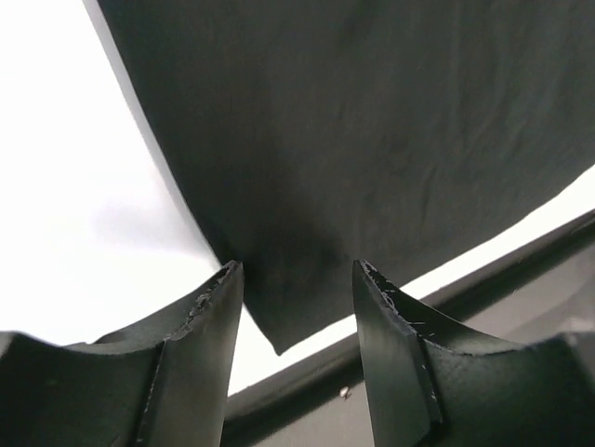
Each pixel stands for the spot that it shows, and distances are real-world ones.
distance the point at (x=514, y=208) to the point at (x=143, y=120)	9 in
distance the point at (x=533, y=165) to the point at (x=384, y=177)	5 in
distance the point at (x=197, y=299) to the point at (x=570, y=388)	3 in
